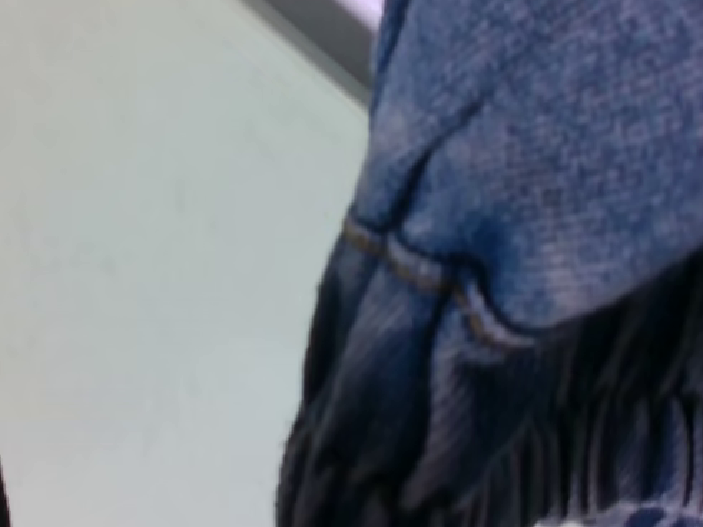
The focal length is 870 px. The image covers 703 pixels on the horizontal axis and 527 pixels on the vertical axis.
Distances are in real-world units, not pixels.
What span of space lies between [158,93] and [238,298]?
0.048 metres

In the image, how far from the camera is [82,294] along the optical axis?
8.58 inches

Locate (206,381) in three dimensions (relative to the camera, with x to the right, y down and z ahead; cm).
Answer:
(-3.4, 2.8, 20.3)

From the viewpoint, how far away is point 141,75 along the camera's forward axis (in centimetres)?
18.8

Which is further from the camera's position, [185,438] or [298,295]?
[185,438]

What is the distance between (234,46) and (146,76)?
0.96 inches

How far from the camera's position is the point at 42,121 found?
208mm

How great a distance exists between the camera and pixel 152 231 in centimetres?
19.9

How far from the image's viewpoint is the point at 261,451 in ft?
0.657

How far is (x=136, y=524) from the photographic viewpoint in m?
0.232

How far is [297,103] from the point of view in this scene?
17.0cm

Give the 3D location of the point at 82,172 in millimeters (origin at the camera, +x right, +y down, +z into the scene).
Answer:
(-64, -22, 206)

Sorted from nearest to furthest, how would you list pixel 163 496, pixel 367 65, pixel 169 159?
pixel 367 65 → pixel 169 159 → pixel 163 496

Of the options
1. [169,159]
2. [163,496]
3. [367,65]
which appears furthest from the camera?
[163,496]

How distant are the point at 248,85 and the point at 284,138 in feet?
0.044

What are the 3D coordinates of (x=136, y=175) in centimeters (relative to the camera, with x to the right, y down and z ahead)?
(-4.9, -2.0, 19.7)

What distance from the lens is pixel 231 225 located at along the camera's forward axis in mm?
186

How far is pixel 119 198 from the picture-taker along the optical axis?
0.661 ft

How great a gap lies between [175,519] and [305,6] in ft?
0.437

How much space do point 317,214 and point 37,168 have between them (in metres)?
0.082

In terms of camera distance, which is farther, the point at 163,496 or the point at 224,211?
the point at 163,496

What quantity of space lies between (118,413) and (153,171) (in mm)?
68

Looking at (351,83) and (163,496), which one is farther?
(163,496)
